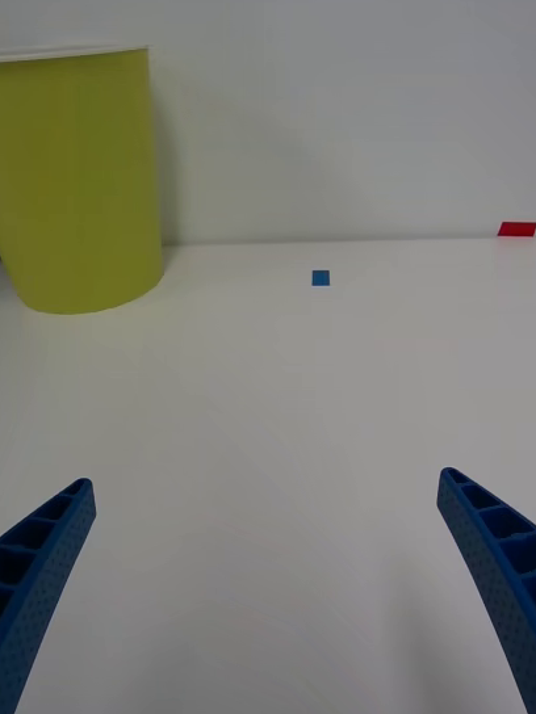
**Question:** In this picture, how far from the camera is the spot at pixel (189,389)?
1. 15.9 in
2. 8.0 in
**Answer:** 1

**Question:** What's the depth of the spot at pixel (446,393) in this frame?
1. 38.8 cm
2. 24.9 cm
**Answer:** 1

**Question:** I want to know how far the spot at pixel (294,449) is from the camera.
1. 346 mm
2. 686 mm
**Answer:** 1

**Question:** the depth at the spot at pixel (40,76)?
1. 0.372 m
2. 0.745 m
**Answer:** 1

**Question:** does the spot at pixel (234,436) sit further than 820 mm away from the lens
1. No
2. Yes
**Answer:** 1

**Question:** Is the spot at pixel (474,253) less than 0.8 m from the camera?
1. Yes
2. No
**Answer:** 1

